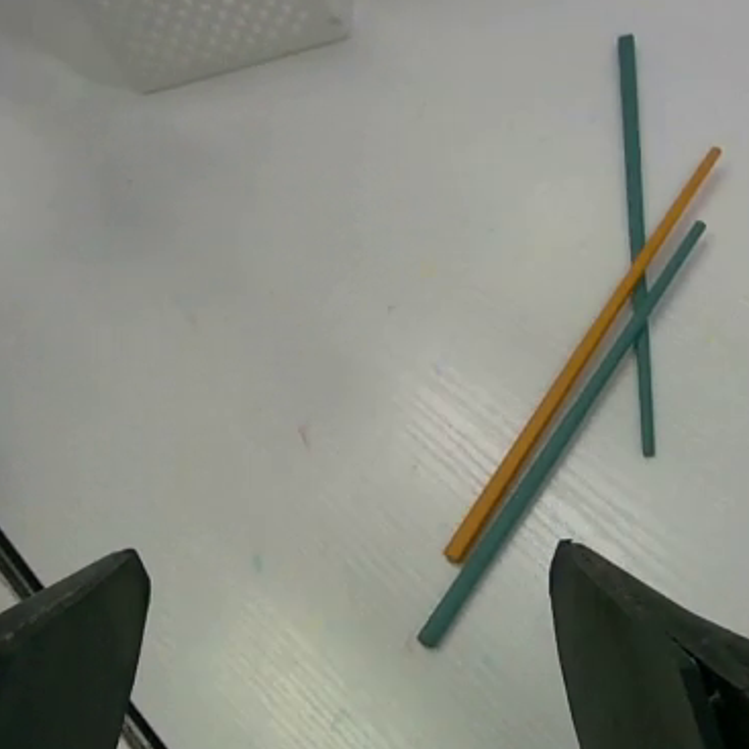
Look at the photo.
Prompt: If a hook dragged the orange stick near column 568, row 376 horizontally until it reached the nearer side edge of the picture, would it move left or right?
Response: right

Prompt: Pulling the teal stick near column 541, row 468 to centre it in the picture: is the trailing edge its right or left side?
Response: right

